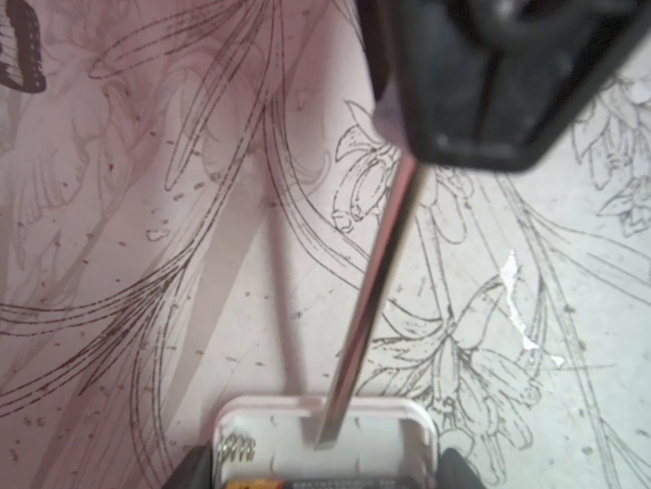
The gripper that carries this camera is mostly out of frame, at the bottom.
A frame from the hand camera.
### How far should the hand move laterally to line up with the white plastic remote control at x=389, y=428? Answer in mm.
I'd say 18 millimetres right.

